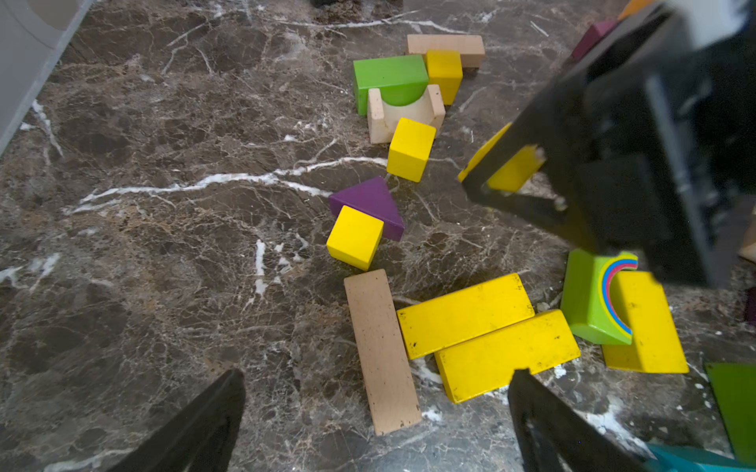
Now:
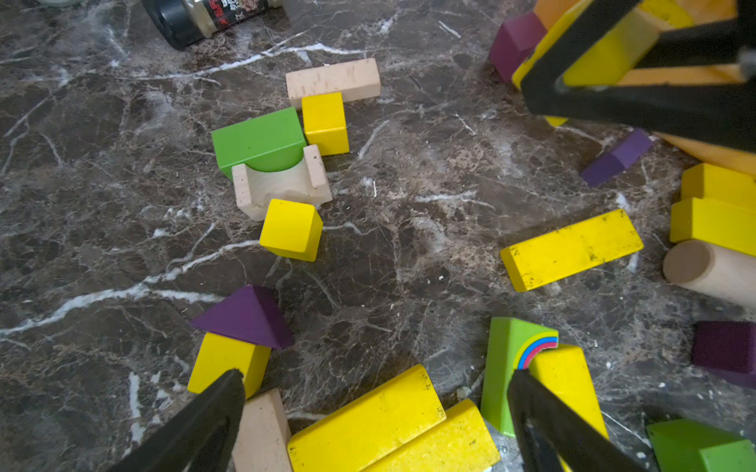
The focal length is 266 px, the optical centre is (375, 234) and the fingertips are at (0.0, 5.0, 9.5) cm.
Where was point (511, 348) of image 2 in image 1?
[597, 264]
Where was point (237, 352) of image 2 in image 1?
[369, 225]
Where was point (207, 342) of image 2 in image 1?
[344, 212]
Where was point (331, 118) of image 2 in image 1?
[451, 68]
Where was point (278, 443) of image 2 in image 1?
[390, 307]
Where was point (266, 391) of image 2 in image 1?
[379, 268]
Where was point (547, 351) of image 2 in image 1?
[627, 270]
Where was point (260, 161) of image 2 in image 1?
[387, 92]
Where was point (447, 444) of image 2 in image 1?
[535, 335]
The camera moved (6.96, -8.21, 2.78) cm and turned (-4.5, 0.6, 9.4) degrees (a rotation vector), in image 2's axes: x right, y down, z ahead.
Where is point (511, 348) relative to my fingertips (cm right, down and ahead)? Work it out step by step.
Same point in image 1: (597, 264)
Lens distortion: small
Without the rotation = (597, 264) rotated by (4.5, -0.6, -9.4) degrees = (592, 207)
Parallax in y = 207 - 348 = -141 px
Pixels from centre = 207 - 234 = -27 px
Depth = (focal length * move down - pixels from centre * move ahead) / parallax = (266 * (-8.21) - (-27) * 2.78) / (-141) = (-2183.86 - (-75.06)) / (-141) = -2108.8 / (-141) = 15.0 cm
Right of the camera ≈ 7.8 cm
Down from the camera ≈ 6.0 cm
Offset = (right, down, depth) - fingertips = (7.8, 6.0, 15.0) - (0.0, 5.0, 9.5) = (7.8, 1.0, 5.5) cm
Between the fingers? no
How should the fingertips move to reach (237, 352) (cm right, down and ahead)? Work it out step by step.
Same point in image 1: (369, 225)
Lens distortion: small
Without the rotation = (369, 225) rotated by (4.5, -0.6, -9.4) degrees = (363, 205)
Parallax in y = 205 - 352 = -147 px
Pixels from centre = 205 - 234 = -29 px
Depth = (focal length * move down - pixels from centre * move ahead) / parallax = (266 * (-8.21) - (-29) * 2.78) / (-147) = (-2183.86 - (-80.62)) / (-147) = -2103.24 / (-147) = 14.3 cm
Right of the camera ≈ -7.4 cm
Down from the camera ≈ 6.0 cm
Offset = (right, down, depth) - fingertips = (-7.4, 6.0, 14.3) - (0.0, 5.0, 9.5) = (-7.4, 1.0, 4.8) cm
Between the fingers? no
